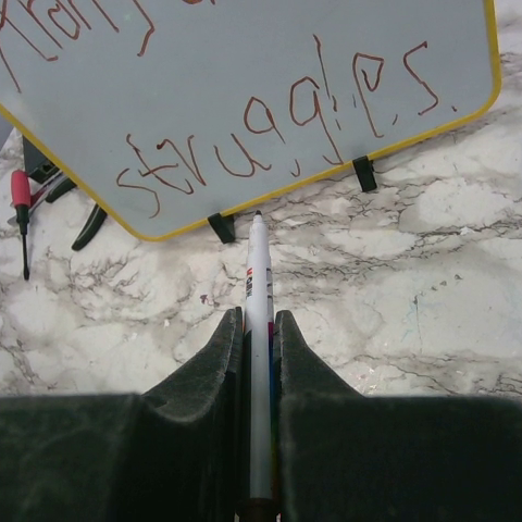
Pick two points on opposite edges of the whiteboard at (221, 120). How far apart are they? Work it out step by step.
Physical span ≈ 35.8 cm
Opposite edges: (11, 120), (469, 120)
Apparent span = 469 - 11 = 458 px
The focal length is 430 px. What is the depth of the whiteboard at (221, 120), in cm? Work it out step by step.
Distance from the camera = focal length * physical span / apparent span = 430 * 35.8 / 458 = 33.6 cm
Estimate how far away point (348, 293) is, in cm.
34.4
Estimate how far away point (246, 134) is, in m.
0.341
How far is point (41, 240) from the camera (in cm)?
55.0
